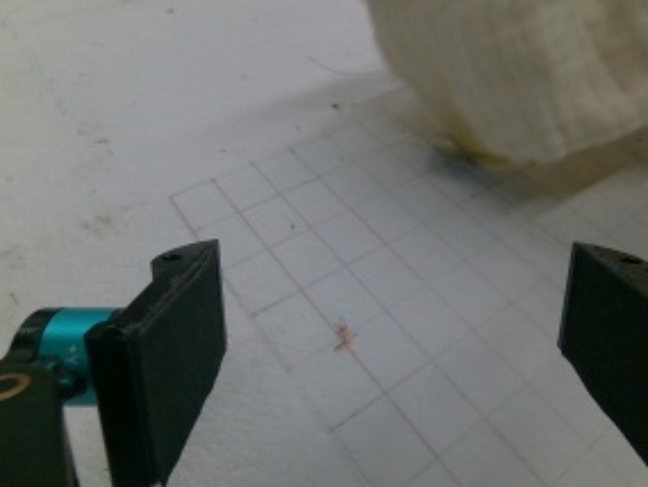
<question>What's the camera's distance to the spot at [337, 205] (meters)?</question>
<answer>~0.21 m</answer>
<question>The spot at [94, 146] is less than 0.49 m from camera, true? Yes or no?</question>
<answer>yes</answer>
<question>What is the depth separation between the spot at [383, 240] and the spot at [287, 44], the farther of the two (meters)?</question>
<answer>~0.11 m</answer>
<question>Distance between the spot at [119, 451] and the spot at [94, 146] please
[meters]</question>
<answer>~0.19 m</answer>
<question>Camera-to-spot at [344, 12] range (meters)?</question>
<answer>~0.34 m</answer>
